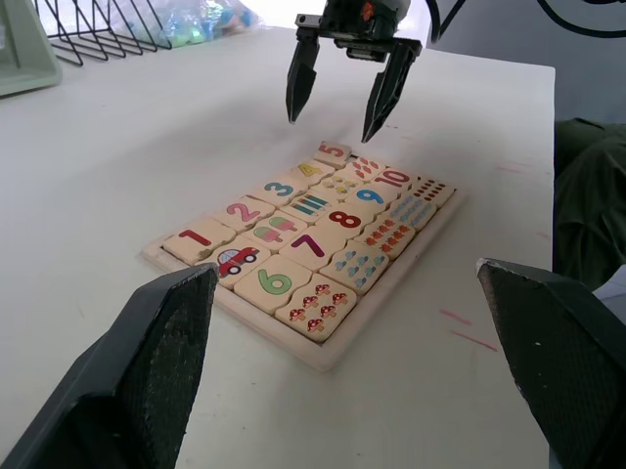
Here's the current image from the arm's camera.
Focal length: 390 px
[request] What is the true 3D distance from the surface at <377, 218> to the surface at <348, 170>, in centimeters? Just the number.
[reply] 6.7
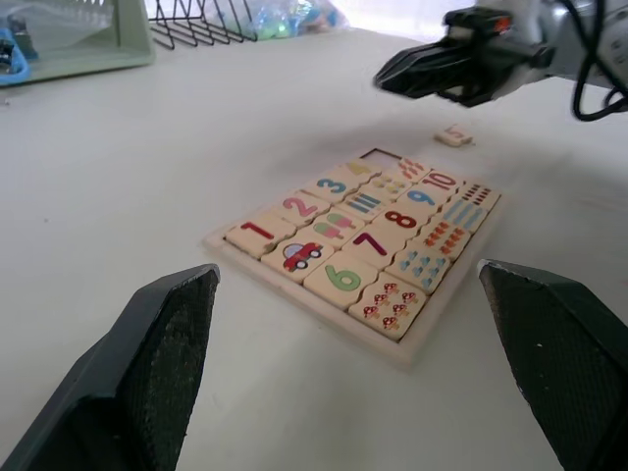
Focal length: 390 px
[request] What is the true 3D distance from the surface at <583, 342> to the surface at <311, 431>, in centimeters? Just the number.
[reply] 10.3
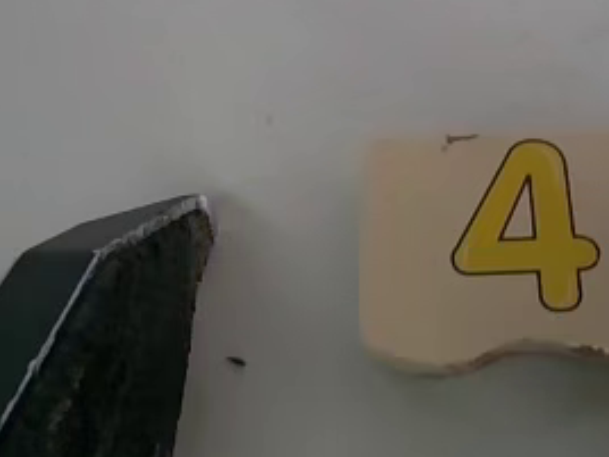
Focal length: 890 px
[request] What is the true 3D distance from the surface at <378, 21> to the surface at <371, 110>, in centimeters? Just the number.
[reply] 1.5
